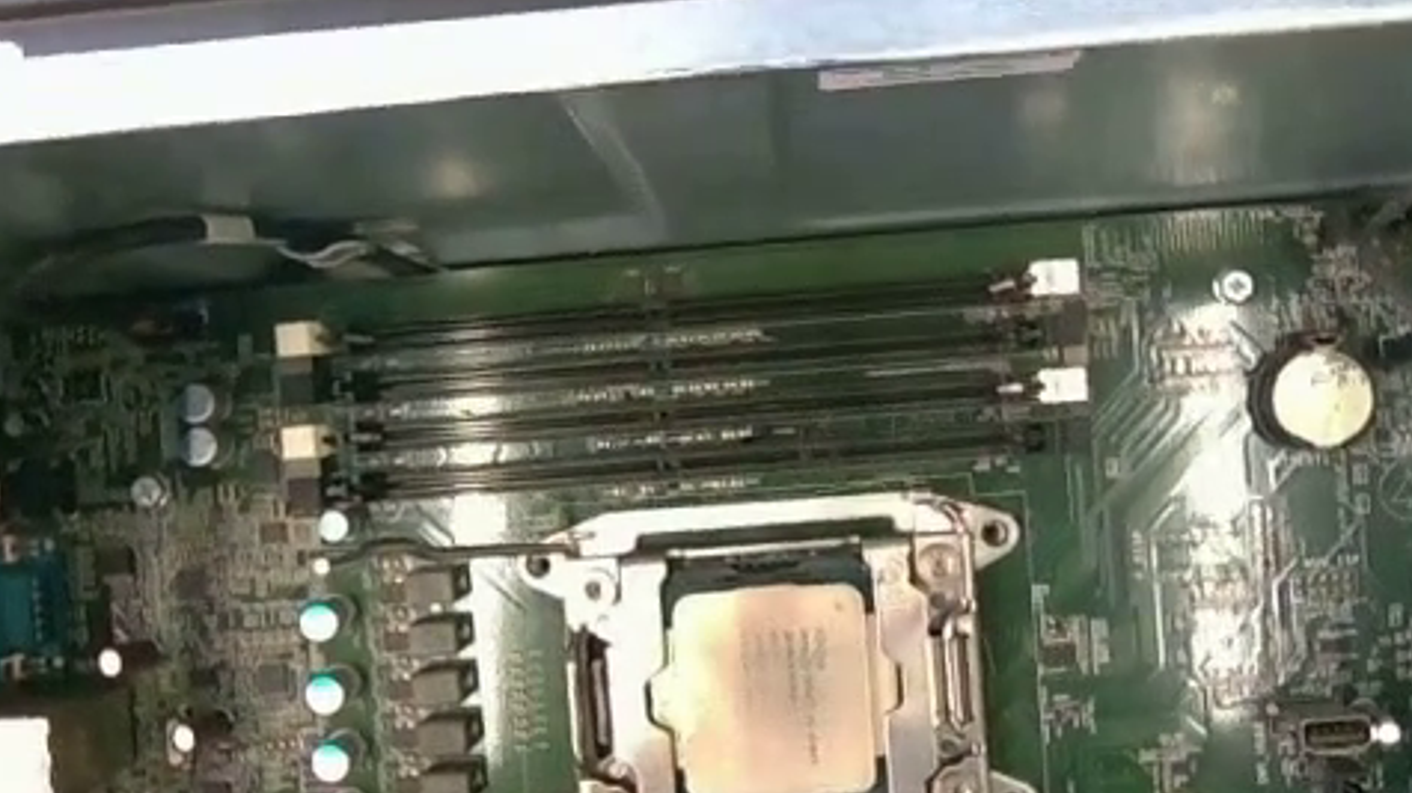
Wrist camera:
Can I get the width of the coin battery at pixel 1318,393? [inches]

approx. 0.9 in

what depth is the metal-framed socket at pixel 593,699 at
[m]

approx. 0.242 m

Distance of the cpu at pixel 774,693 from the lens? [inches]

approx. 9.3 in

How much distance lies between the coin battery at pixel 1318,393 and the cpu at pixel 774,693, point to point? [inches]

approx. 4.9 in

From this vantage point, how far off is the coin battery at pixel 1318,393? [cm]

approx. 23.5 cm

